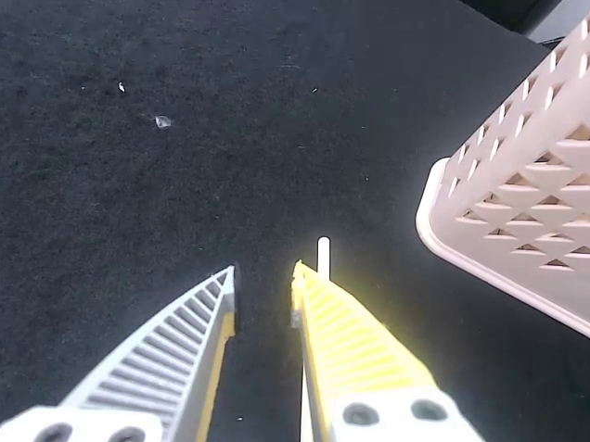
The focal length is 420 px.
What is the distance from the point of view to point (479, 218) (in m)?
0.20

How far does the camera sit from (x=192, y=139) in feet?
0.73

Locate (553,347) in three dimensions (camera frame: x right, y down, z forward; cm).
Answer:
(13.7, 6.7, 22.9)

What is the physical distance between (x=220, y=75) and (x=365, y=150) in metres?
0.10

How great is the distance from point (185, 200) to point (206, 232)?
0.02 metres

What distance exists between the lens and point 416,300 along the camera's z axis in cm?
21.5

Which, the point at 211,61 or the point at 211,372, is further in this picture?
the point at 211,61

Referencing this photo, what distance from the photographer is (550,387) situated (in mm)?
218

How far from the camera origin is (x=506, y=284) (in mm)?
226

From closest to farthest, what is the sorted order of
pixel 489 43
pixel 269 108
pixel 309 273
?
1. pixel 309 273
2. pixel 269 108
3. pixel 489 43

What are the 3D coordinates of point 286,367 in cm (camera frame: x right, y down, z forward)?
(-0.4, 6.3, 18.3)

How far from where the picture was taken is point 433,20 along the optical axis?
332 mm

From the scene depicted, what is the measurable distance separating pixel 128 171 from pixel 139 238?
36 mm

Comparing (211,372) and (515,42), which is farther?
(515,42)

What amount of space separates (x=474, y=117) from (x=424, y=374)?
247 millimetres

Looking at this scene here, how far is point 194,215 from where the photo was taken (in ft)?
0.67

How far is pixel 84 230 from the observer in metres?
0.19

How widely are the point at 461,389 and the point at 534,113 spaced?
0.416ft

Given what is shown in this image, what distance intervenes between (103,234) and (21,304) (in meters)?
0.04

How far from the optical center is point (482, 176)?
0.19 meters

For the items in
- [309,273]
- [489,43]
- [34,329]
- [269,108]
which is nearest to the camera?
[309,273]

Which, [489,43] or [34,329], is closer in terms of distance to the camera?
[34,329]

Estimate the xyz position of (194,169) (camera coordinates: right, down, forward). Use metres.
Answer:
(-0.052, -0.027, 0.215)
